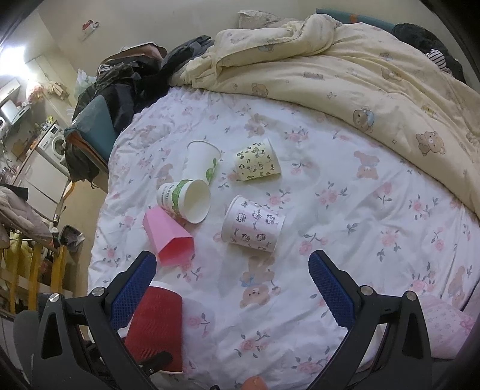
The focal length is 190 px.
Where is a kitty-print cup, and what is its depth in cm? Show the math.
Pixel: (250, 225)
Endpoints: (225, 216), (278, 236)
Apparent span = sqrt((278 - 225)^2 + (236 - 216)^2) = 57 px
Real span: about 7.1 cm
Distance = focal length * real span / apparent span = 190 * 7.1 / 57 = 23.7 cm
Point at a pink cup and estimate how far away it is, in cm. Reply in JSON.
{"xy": [172, 238], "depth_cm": 24.9}
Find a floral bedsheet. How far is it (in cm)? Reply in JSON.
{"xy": [389, 225], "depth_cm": 20.2}
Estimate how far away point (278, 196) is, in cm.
30.2
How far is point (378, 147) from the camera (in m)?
0.265
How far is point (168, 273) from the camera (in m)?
0.285
